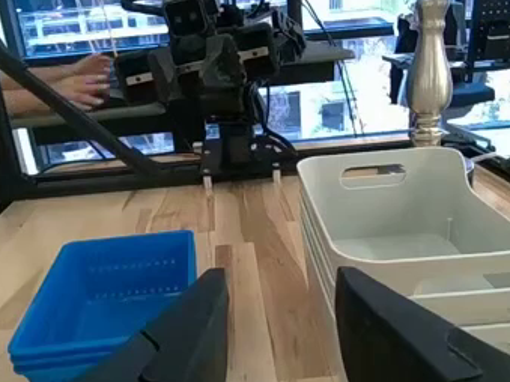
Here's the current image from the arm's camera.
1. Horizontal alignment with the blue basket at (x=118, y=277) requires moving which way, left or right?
It's left for the blue basket at (x=118, y=277).
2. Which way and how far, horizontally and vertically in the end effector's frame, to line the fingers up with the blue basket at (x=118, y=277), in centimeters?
It's 11.7 centimeters to the left and 16.1 centimeters down in the gripper's frame.
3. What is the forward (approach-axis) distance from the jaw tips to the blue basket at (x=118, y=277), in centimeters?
I'd say 29.4 centimeters.
